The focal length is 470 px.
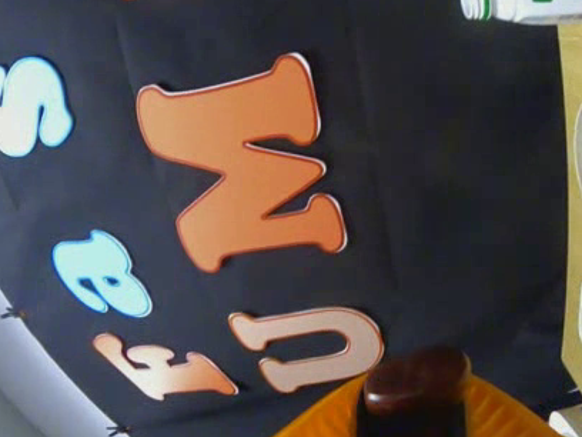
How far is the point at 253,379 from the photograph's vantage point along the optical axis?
1063 millimetres

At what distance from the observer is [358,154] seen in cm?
74.9

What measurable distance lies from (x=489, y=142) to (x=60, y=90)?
79.6 centimetres

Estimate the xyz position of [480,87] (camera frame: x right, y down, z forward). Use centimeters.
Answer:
(30.1, -24.1, 66.8)

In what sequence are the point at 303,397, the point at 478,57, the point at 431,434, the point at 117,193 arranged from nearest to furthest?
1. the point at 431,434
2. the point at 478,57
3. the point at 117,193
4. the point at 303,397

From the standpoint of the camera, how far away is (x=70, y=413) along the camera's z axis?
136.3 centimetres

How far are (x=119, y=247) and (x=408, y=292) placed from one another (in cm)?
59.8

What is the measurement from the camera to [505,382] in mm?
1038

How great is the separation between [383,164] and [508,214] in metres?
0.266

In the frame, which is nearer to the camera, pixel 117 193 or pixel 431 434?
pixel 431 434

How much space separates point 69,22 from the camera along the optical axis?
0.701 meters

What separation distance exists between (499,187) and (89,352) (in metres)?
1.102

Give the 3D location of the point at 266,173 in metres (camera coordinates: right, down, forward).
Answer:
(-0.044, -0.085, 0.779)

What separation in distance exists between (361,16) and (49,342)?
3.939 feet

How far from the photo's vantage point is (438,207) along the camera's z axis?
78.3 centimetres

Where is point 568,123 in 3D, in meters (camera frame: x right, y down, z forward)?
(0.431, -0.166, 0.608)

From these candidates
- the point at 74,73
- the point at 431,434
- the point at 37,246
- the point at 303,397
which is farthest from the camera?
the point at 303,397

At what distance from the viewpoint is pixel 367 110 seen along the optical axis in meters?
0.711

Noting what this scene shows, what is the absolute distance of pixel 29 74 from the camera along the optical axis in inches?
29.84

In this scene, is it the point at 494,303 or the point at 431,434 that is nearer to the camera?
the point at 431,434

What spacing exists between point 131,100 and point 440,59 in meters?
0.531

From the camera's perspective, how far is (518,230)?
2.601 feet

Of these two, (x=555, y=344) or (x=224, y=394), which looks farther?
(x=224, y=394)
